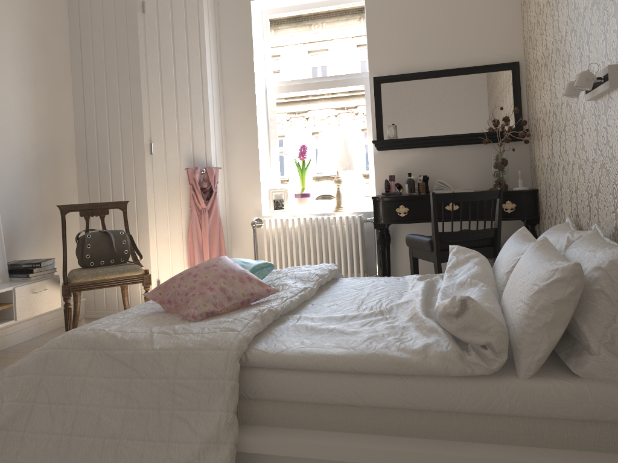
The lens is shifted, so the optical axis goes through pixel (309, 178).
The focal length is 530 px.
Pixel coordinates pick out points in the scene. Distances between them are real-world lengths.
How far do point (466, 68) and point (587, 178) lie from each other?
6.51 ft

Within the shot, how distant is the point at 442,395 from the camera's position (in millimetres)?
1379

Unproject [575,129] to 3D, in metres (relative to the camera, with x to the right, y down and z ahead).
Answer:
(1.14, -0.21, 2.28)

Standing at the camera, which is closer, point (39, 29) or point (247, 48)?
point (39, 29)

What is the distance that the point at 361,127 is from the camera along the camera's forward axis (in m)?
4.42

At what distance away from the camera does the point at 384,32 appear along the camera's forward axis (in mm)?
4108

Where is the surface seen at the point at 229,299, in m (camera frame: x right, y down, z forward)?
(-0.28, 0.44, 1.90)

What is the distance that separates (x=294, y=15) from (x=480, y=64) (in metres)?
1.65

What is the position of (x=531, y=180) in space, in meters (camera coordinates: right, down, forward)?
(1.59, 0.02, 3.79)

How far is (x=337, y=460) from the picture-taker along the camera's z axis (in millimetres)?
1408

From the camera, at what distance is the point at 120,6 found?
400 cm

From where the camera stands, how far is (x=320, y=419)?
1455 mm

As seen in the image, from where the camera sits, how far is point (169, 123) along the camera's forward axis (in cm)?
405

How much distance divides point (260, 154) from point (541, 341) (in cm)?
330

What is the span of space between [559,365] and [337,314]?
29.1 inches

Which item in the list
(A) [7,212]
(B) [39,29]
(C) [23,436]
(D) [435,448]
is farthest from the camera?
(B) [39,29]

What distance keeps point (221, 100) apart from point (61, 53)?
1.26 metres

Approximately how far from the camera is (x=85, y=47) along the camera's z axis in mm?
4093

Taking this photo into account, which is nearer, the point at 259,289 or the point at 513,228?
the point at 259,289

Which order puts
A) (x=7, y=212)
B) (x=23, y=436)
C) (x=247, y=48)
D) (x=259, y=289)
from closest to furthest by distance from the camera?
(x=23, y=436)
(x=259, y=289)
(x=7, y=212)
(x=247, y=48)

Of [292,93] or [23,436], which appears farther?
[292,93]

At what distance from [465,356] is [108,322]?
119cm

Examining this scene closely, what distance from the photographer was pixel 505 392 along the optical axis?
4.39 feet
